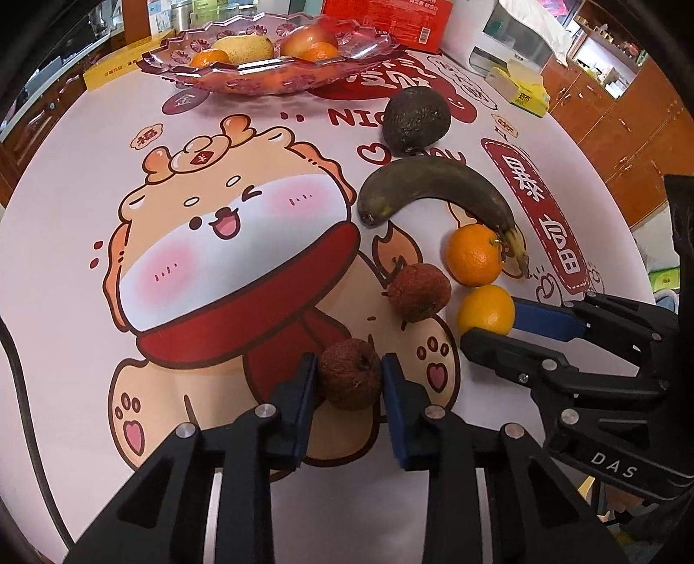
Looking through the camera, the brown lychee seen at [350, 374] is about 0.10m away.
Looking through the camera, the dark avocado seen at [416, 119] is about 0.17m away.
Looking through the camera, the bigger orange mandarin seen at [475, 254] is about 0.14m away.
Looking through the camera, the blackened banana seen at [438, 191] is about 0.17m away.
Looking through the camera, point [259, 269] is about 0.14m away.
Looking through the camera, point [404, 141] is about 0.18m away.
